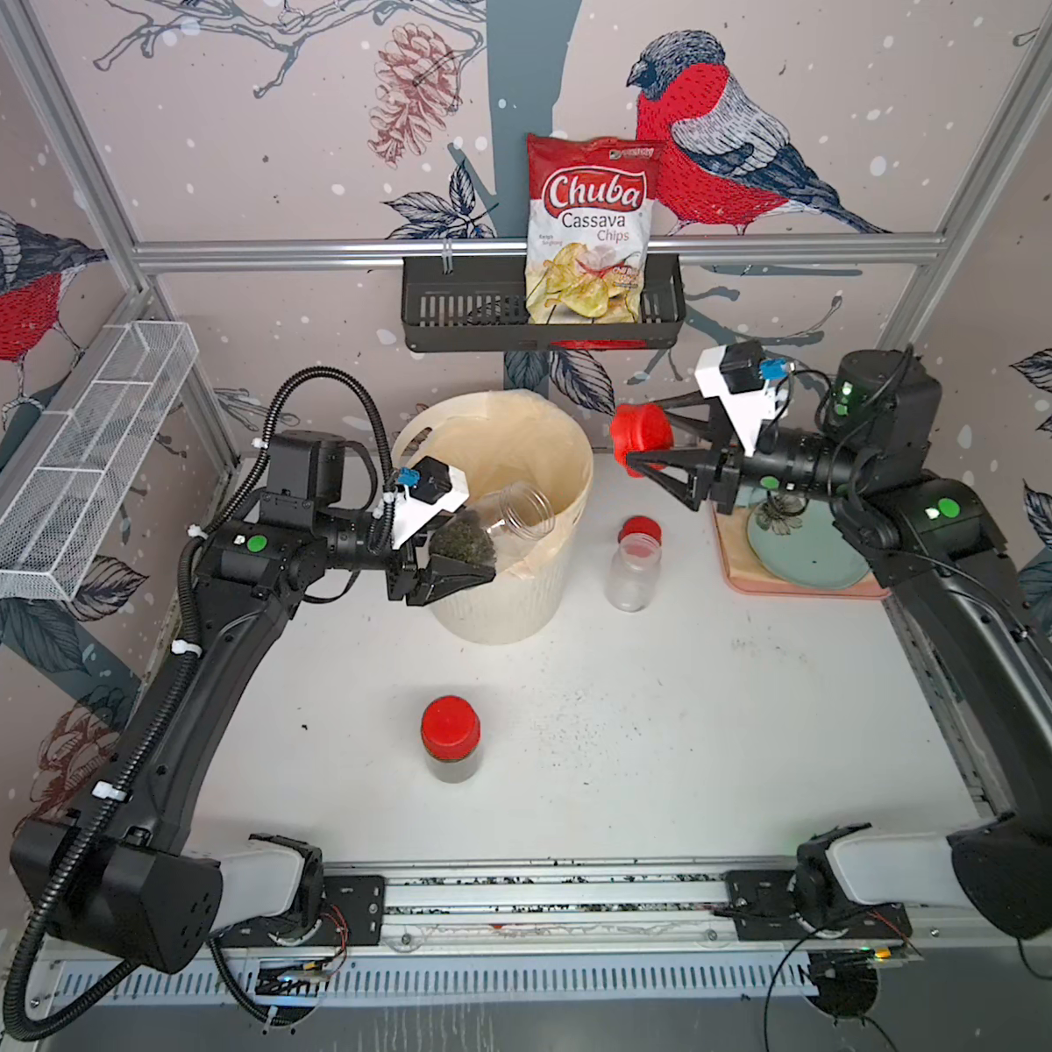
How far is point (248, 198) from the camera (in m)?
0.918
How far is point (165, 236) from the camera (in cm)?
96.0
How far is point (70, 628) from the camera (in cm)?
84.1
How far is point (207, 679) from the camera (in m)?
0.446
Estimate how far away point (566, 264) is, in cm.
89.6
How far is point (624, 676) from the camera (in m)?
0.948
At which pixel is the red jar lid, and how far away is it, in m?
(638, 523), 1.125 m
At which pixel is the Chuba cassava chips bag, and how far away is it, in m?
(588, 199), 0.858 m
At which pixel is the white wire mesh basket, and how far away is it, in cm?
(84, 452), 81.1 cm
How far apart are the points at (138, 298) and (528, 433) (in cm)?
62.9
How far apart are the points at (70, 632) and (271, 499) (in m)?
0.494
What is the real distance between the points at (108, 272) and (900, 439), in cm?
103.0
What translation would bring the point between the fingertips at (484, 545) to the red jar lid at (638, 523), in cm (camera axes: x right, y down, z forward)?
26.1, -1.1, 46.0
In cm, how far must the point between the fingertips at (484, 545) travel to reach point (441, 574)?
8.4
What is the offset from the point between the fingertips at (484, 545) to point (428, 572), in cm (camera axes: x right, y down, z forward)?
-5.0, 2.0, -7.4
